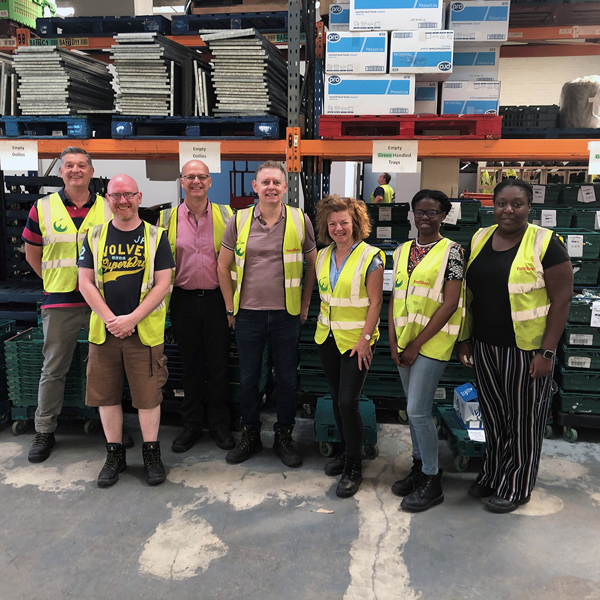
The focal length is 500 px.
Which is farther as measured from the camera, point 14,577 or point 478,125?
point 478,125

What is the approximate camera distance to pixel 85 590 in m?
2.43

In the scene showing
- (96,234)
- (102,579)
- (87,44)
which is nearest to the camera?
(102,579)

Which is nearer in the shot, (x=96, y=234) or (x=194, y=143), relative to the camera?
(x=96, y=234)

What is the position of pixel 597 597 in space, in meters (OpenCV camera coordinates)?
(1.43, 1.43, 2.39)

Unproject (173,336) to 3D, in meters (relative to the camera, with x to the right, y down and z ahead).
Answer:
(-1.01, 0.30, 3.98)

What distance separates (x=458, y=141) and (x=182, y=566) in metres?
3.57

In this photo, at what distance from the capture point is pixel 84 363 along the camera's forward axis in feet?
13.3

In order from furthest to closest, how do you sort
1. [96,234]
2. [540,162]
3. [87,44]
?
[540,162] > [87,44] > [96,234]

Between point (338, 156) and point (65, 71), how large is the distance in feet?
8.06

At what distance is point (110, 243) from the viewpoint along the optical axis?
321 centimetres

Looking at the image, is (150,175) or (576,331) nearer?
(576,331)

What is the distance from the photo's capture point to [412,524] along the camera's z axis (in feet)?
9.67

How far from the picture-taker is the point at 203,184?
3584 millimetres

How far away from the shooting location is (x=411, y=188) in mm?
10367

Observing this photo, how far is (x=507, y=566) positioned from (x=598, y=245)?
2.86m

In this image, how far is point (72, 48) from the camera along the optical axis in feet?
17.3

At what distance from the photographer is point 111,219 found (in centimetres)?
341

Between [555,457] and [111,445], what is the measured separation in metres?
3.27

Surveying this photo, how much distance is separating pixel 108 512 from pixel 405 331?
2.13 metres

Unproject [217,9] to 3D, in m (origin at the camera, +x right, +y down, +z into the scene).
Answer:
(-0.80, -2.82, 4.82)

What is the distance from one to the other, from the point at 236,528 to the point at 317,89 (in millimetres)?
3665

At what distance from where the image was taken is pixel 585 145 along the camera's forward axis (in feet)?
13.1
